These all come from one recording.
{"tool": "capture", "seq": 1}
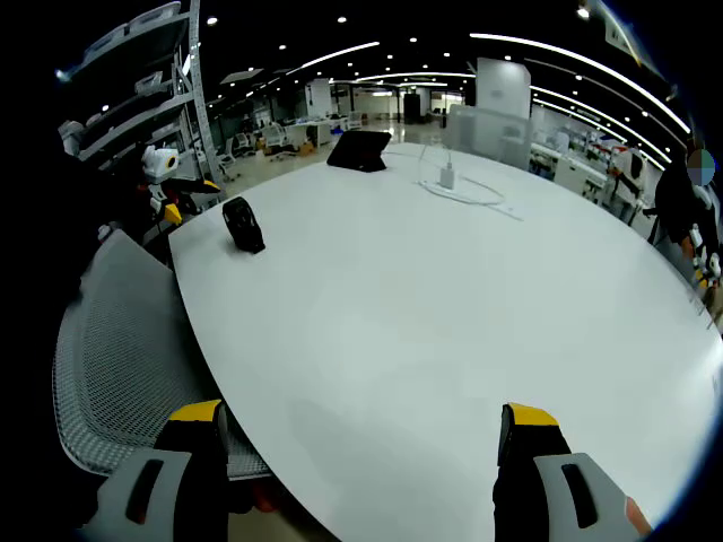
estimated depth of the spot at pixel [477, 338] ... 223 millimetres.
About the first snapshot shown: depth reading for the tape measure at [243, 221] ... 372 millimetres.
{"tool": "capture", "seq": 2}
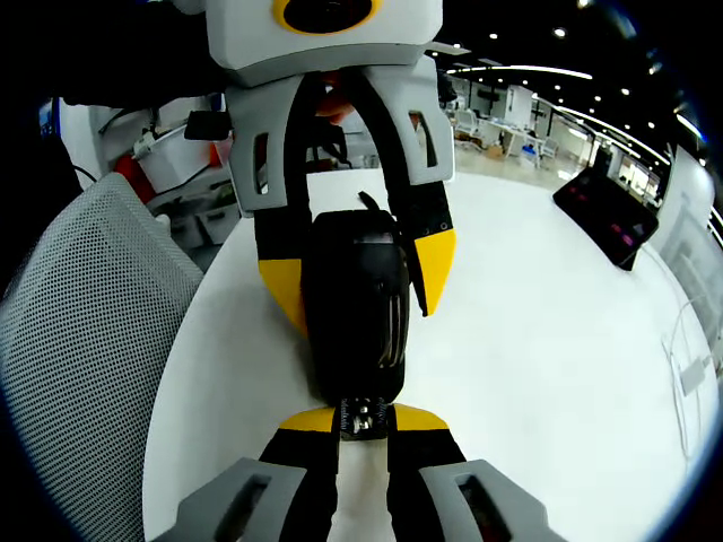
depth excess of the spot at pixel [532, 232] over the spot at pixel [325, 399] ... 153 millimetres.
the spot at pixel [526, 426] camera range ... 111 millimetres.
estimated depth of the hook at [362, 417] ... 109 millimetres.
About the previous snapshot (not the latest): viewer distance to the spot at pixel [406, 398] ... 188 millimetres.
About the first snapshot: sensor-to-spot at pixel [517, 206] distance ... 431 millimetres.
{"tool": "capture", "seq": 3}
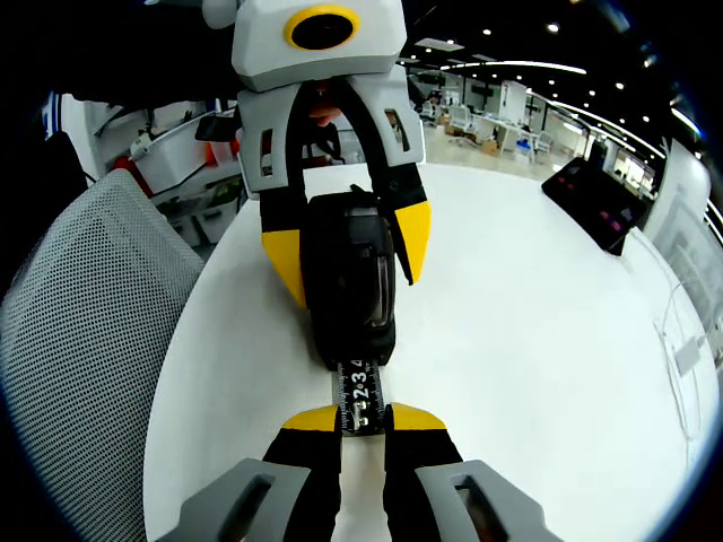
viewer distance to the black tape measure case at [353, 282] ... 110 millimetres.
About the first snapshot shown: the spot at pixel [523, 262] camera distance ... 299 millimetres.
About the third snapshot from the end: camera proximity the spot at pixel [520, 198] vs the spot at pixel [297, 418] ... The spot at pixel [297, 418].
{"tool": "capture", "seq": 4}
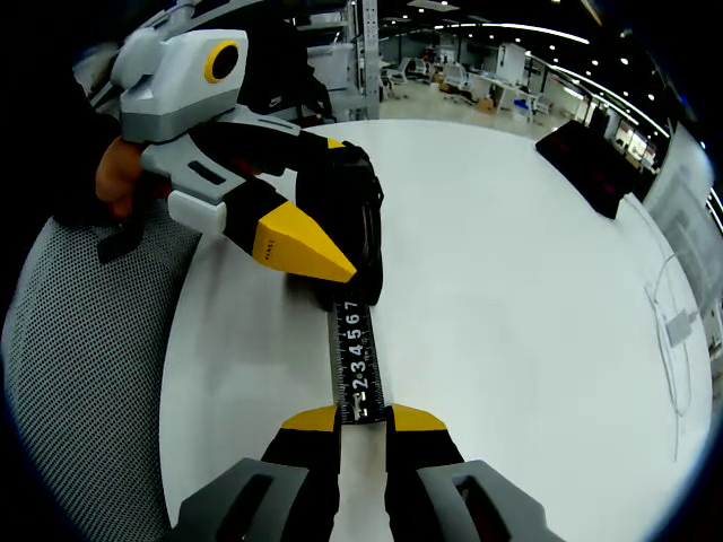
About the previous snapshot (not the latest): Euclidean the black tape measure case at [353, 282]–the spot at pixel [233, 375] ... 114 millimetres.
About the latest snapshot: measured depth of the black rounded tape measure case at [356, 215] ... 146 millimetres.
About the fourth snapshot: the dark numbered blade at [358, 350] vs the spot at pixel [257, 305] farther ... The spot at pixel [257, 305].
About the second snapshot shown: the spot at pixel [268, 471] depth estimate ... 48 millimetres.
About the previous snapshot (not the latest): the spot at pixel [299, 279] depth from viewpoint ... 135 millimetres.
